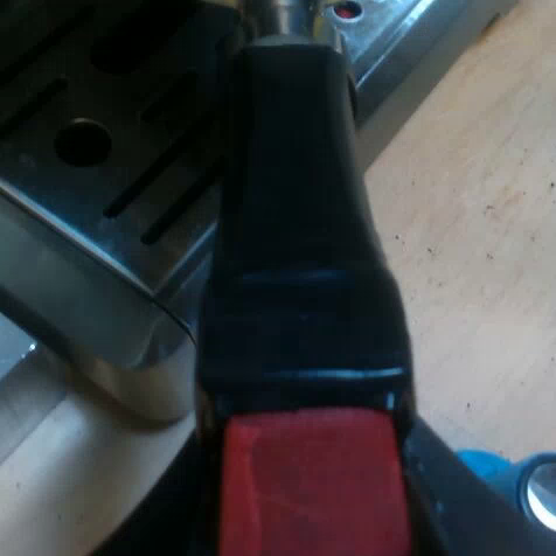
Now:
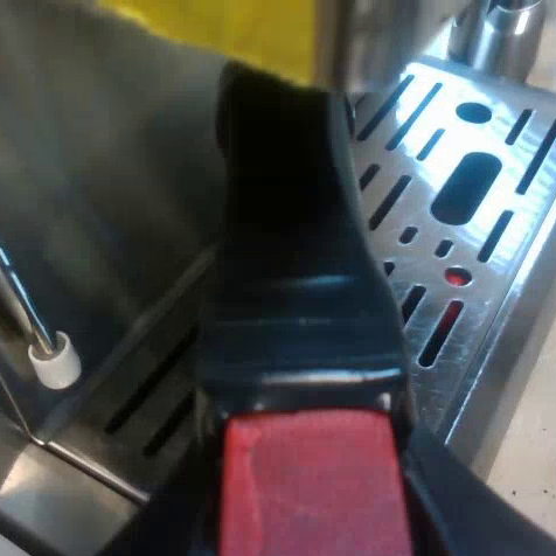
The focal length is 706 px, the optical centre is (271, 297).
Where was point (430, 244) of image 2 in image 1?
out of view
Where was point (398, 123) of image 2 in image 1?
out of view
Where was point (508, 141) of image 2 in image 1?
out of view
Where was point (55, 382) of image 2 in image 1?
out of view
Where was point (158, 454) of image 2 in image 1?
[7, 139]
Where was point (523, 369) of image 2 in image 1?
[393, 114]
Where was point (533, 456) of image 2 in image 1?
[395, 205]
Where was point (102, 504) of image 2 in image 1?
out of view
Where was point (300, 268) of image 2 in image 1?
moved
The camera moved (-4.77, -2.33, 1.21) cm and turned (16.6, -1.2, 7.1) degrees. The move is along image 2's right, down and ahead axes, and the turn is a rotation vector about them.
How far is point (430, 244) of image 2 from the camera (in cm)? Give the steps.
In image 1: out of view, so can't triangulate
Depth by eye ≈ 30.1 cm
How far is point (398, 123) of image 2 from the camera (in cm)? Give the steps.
In image 1: out of view, so can't triangulate
Depth by eye ≈ 36.2 cm
